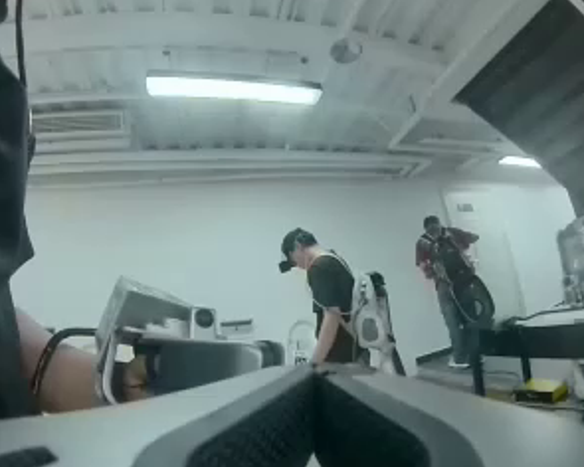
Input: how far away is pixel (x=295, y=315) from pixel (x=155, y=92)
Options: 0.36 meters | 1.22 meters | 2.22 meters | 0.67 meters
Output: 2.22 meters
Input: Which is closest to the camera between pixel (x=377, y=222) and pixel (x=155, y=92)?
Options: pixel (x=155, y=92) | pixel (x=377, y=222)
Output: pixel (x=155, y=92)
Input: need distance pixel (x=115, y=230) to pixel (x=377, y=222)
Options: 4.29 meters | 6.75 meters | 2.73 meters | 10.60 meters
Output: 2.73 meters
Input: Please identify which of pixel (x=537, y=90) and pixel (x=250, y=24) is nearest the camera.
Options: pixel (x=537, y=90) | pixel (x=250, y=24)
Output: pixel (x=250, y=24)
